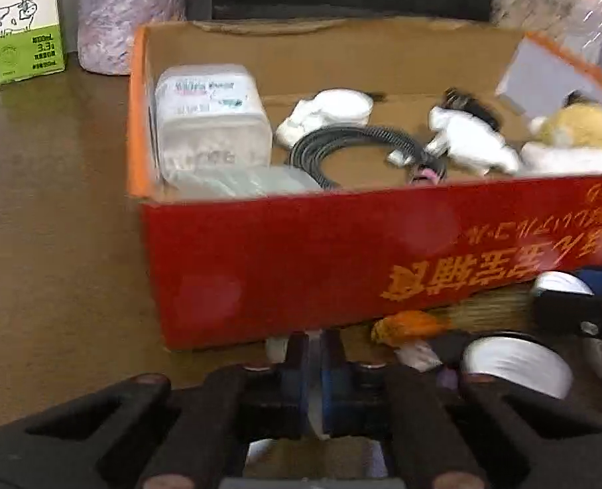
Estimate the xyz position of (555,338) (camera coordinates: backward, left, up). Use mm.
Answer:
(-206, -118, -45)

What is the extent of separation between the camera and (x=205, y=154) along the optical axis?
10.43 inches

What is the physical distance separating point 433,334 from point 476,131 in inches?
6.63

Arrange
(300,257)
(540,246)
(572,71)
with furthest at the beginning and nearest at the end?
(572,71)
(540,246)
(300,257)

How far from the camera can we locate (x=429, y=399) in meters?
0.086

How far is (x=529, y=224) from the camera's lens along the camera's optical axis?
0.193 meters

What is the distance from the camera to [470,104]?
357 mm

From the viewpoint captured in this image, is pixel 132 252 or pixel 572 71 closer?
pixel 132 252

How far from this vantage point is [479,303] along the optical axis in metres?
0.217

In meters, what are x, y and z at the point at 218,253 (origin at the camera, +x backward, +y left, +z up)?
(-0.158, 0.027, -0.003)

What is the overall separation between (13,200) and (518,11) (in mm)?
452

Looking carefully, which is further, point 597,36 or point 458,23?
point 597,36

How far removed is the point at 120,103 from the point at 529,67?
0.344 metres

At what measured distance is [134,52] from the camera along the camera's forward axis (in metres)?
0.255

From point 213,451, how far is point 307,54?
0.323 meters

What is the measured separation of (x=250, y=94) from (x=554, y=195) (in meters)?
0.179

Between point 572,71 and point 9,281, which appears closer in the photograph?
point 9,281

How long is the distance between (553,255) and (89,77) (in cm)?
39.5

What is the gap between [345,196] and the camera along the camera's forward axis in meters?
0.155

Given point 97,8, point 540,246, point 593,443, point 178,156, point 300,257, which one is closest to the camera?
point 593,443

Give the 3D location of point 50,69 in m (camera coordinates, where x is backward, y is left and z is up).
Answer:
(-0.404, 0.238, 0.161)

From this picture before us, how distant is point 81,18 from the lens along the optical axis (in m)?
0.380

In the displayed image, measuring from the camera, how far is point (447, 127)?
1.013ft
